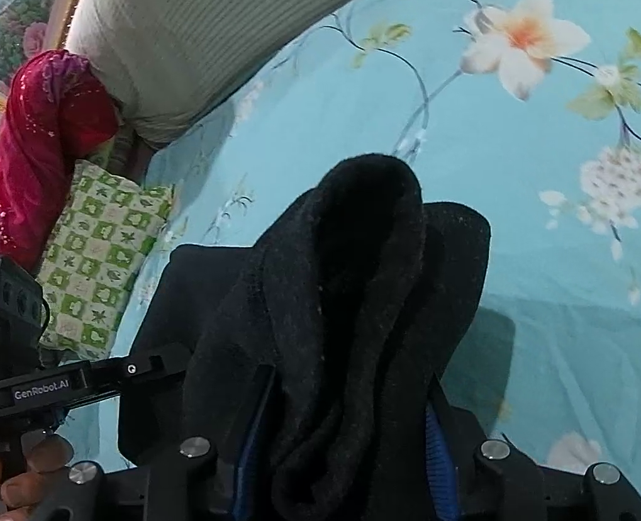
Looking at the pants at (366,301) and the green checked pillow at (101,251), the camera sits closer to the pants.
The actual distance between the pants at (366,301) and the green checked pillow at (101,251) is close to 0.584 meters.
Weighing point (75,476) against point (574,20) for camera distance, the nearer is point (75,476).
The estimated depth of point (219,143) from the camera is 0.512 meters.
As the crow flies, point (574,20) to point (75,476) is 0.334 meters.
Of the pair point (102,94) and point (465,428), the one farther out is point (102,94).
